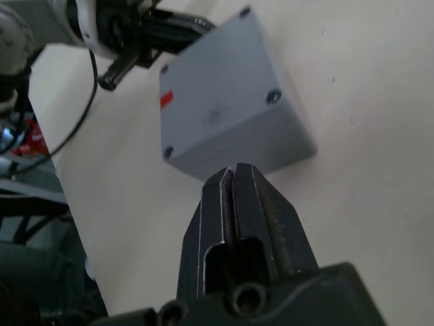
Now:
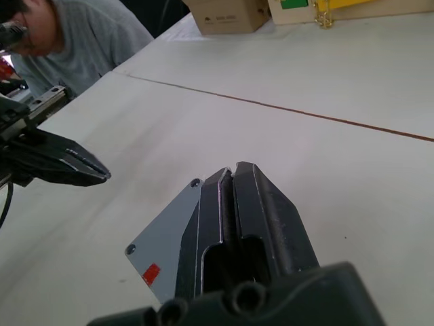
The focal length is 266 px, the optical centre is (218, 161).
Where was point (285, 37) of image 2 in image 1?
out of view
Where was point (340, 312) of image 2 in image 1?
on the gripper
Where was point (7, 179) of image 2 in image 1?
moved
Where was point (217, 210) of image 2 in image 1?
on the gripper
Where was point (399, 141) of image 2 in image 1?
out of view
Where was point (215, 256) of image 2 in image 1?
on the gripper
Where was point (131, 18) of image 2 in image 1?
out of view
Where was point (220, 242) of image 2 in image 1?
on the gripper
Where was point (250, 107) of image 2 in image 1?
out of view
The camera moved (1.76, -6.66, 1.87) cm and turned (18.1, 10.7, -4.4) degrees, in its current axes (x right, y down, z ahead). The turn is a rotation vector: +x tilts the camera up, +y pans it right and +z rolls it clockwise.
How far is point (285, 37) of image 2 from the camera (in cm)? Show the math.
Same point in image 1: out of view, so can't triangulate
Depth by eye ≈ 42.7 cm
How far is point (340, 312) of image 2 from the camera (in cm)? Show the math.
Same point in image 1: it moves with the camera, so can't triangulate
Depth by eye ≈ 4.2 cm
